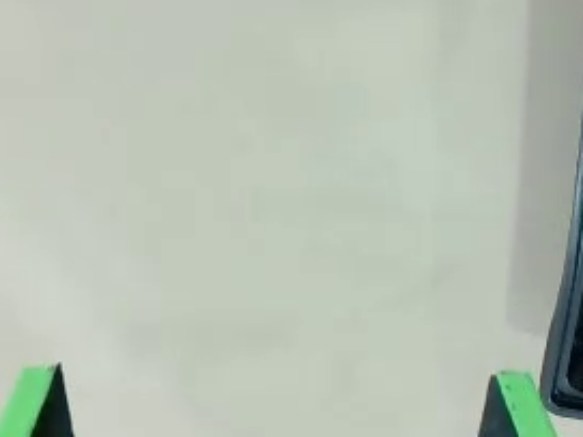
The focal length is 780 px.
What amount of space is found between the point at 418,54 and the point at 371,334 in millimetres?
122

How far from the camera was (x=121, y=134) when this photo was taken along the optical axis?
33.7 centimetres

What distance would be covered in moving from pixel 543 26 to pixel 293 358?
0.183 m

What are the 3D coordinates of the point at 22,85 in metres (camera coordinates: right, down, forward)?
(-0.129, -0.063, 0.351)

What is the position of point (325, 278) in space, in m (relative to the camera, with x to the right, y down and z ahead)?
(0.014, 0.025, 0.321)

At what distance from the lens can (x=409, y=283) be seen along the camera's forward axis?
0.305 meters

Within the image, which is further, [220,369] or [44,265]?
[44,265]

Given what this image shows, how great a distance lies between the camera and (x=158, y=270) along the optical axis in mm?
360

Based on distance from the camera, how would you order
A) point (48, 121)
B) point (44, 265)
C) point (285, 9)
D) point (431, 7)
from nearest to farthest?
1. point (431, 7)
2. point (285, 9)
3. point (48, 121)
4. point (44, 265)

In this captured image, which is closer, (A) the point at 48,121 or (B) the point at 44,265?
(A) the point at 48,121

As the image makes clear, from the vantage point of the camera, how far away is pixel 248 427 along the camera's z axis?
1.238 feet

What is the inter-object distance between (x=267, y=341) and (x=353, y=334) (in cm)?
4.4

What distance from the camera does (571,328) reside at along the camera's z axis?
0.822ft

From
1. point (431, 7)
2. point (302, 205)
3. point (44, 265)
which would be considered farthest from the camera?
point (44, 265)

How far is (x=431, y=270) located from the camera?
0.299 m

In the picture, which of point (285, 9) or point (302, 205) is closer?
point (285, 9)

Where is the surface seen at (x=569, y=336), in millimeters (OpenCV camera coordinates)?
(95, 41, 252)

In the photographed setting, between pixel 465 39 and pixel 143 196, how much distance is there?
0.537ft

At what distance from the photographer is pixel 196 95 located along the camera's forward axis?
312mm

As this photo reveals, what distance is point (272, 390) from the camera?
1.184ft

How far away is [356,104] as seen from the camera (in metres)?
0.284

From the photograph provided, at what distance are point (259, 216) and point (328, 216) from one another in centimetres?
3.2

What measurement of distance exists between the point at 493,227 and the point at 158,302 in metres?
0.169
